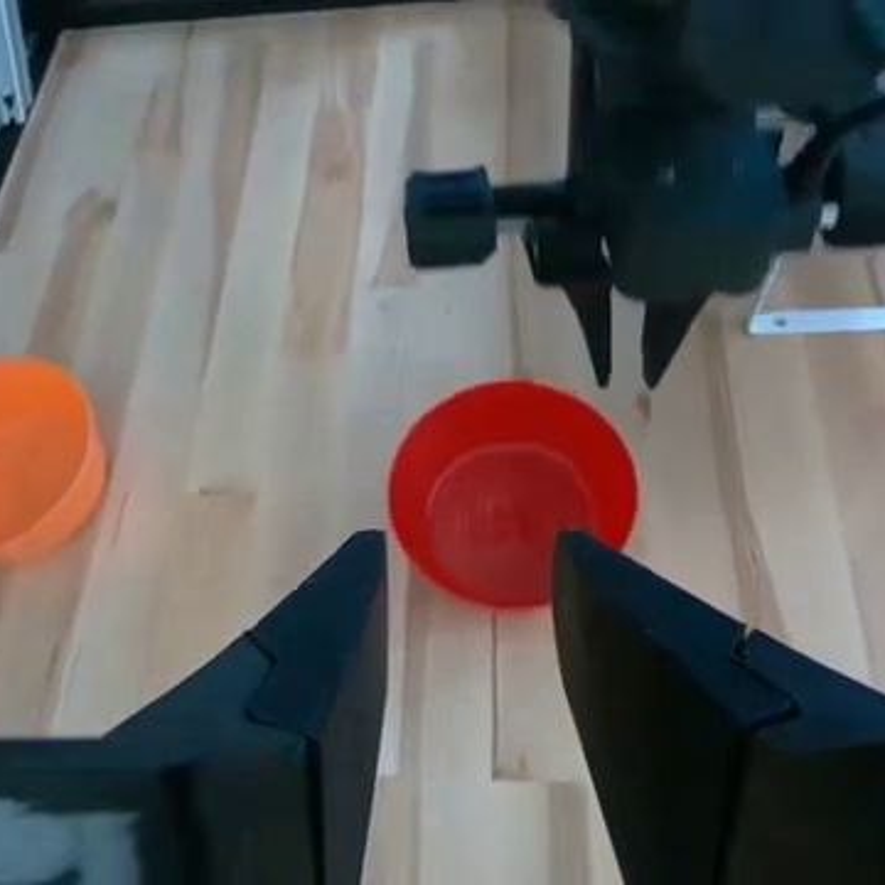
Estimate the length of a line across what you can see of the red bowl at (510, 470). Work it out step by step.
Actual size ≈ 11.9 cm
Edge pixels: (416, 561), (604, 418)
Size in pixels = √((604 - 416)² + (561 - 418)²) = 236 px
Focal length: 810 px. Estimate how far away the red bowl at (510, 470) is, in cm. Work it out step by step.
Depth = focal length × actual size / size in pixels = 810 × 11.9 / 236 = 40.8 cm
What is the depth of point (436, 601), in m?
0.409
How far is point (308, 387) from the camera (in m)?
0.477
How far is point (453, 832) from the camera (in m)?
0.360
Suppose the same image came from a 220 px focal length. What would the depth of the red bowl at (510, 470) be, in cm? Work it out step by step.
Depth = focal length × actual size / size in pixels = 220 × 11.9 / 236 = 11.1 cm
